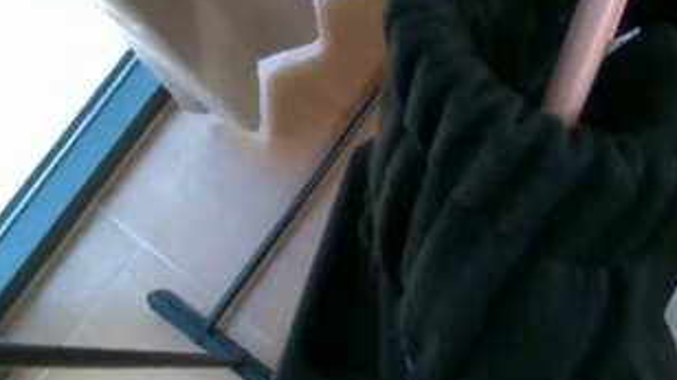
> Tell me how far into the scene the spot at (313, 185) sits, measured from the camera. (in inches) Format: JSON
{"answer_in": 50.4}
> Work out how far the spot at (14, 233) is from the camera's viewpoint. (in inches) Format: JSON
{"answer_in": 51.0}
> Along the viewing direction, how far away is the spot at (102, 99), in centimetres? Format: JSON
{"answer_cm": 132.1}
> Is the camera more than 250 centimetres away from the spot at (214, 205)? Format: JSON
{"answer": false}
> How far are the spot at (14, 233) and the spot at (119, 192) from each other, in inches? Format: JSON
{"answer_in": 7.6}
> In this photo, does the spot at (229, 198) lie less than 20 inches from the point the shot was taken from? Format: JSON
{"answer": false}
